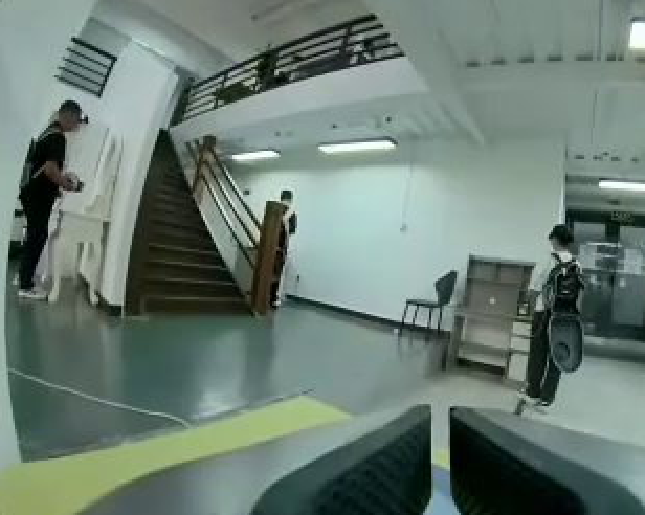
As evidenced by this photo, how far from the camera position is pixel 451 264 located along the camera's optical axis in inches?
140.15

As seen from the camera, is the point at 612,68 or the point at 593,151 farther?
the point at 593,151

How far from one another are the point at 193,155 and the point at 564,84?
5.355 metres

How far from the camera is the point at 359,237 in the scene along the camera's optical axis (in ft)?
14.600

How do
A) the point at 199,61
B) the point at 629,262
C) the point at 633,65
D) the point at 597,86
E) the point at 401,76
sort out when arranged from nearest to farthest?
the point at 633,65, the point at 597,86, the point at 401,76, the point at 629,262, the point at 199,61

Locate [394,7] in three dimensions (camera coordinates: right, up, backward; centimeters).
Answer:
(34.0, 160.9, -169.8)

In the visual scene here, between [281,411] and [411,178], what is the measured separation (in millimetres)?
3833

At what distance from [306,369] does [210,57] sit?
706.7 cm

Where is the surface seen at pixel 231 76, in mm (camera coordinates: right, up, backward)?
(-1777, 3144, -5453)

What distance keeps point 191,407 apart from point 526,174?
12.287ft

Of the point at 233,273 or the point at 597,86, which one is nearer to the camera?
the point at 597,86

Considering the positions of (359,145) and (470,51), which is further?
(359,145)

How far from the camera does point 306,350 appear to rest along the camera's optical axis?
2675 millimetres

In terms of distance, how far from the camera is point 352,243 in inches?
177.13

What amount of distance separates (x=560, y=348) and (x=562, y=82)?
2.140 meters

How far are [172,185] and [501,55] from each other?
467.9 cm

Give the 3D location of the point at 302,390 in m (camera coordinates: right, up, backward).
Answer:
(-0.146, -0.782, -1.868)

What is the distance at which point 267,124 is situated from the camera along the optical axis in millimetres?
4451

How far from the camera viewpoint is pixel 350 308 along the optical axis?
14.507ft

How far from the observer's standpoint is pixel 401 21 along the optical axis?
1.807 m

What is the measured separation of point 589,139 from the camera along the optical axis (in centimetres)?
258.8

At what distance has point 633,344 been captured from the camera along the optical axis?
3375 millimetres

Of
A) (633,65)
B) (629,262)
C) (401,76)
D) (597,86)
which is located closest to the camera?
(633,65)
